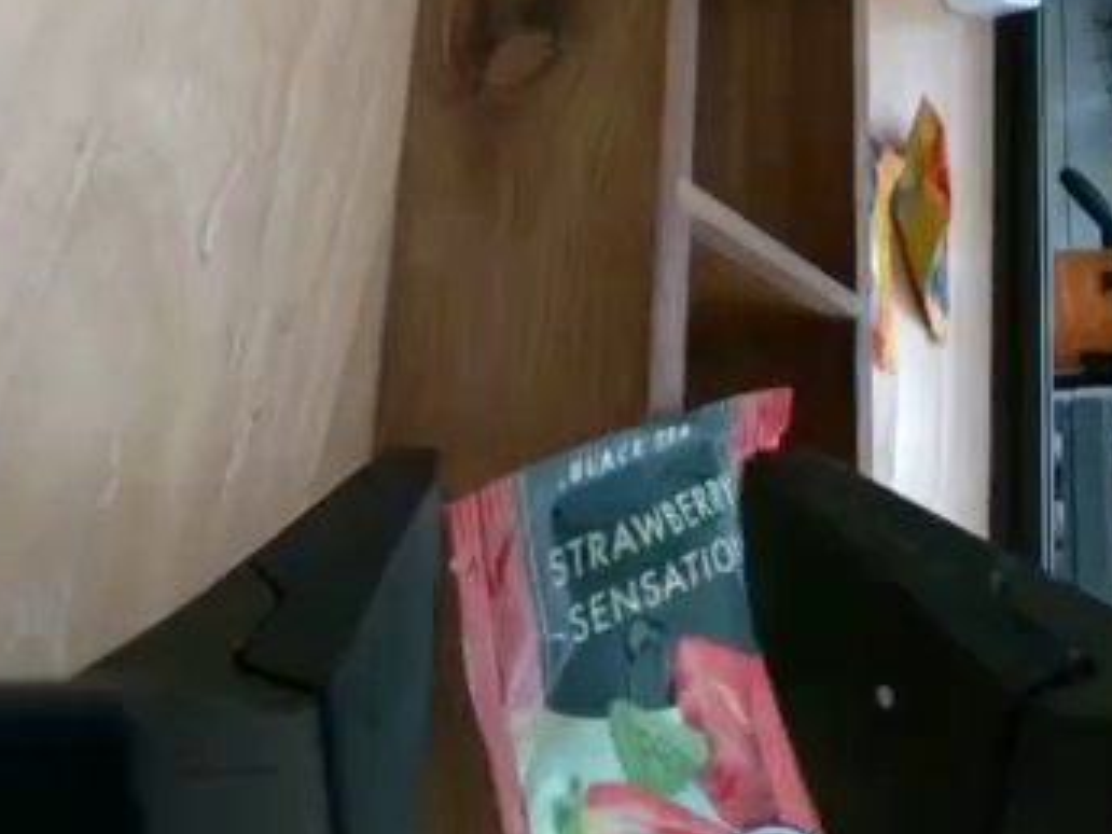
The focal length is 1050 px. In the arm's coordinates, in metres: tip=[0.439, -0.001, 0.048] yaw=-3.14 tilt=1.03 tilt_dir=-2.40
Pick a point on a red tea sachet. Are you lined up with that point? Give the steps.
Red tea sachet: pixel (622, 644)
Going straight down, the gripper lands at: (568, 468)
Error right in the picture ≈ 0.010 m
Error up in the picture ≈ -0.019 m
Picture right, in the arm's axes = (cos(yaw), sin(yaw)) = (cos(-3.14), sin(-3.14)) = (-1.000, -0.002)
Picture up, in the arm's axes = (-sin(yaw), cos(yaw)) = (0.002, -1.000)
Move = error right · picture right + error up · picture up = 0.010 · (-1.000, -0.002) + (-0.019) · (0.002, -1.000) = (-0.010, 0.019) m
New position = tip + move = (0.439, -0.001) + (-0.010, 0.019) = (0.429, 0.018) m
Distance to move = √((-0.010)² + 0.019²) = 0.021 m
Lined up (within 0.02 m)? 0.021 ≥ 0.02, so no
